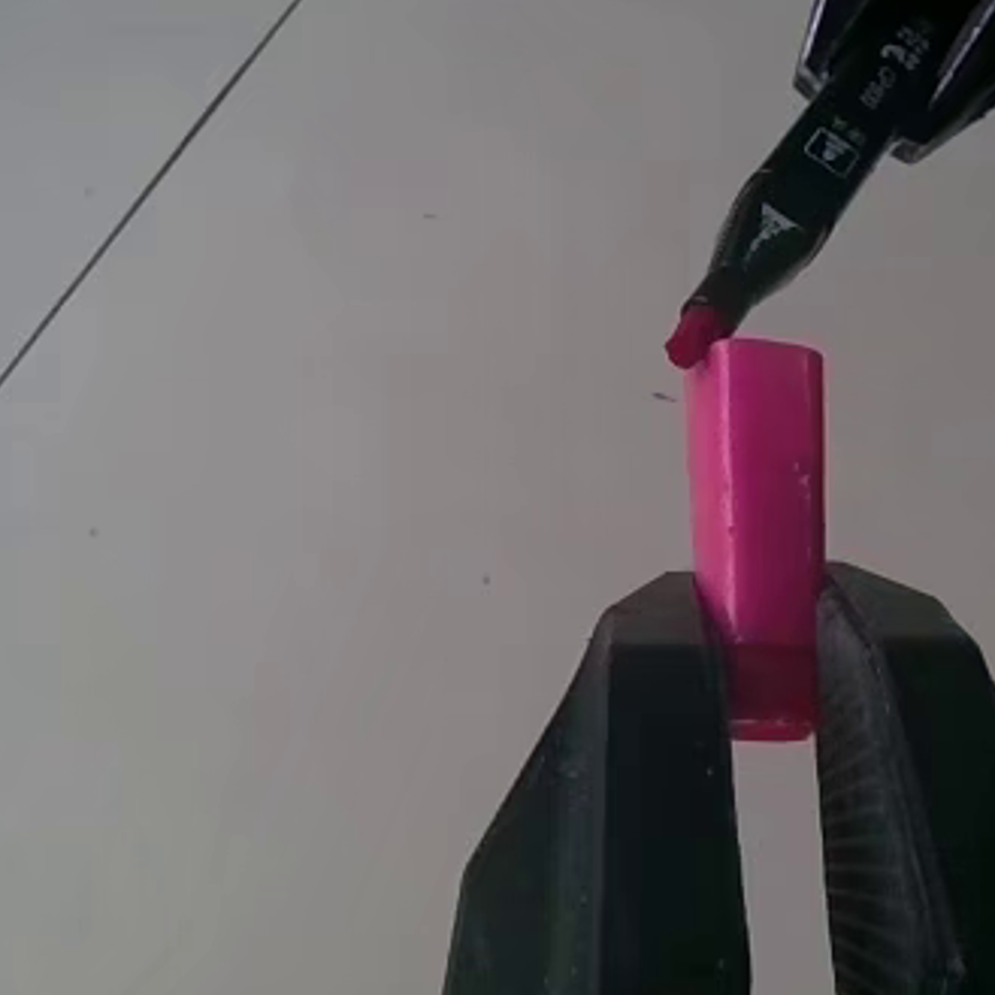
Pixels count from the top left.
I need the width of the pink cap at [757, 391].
0.4 inches.
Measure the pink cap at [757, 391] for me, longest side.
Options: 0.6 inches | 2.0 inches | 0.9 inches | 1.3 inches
1.3 inches
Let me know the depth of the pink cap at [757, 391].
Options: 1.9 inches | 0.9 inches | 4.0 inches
4.0 inches
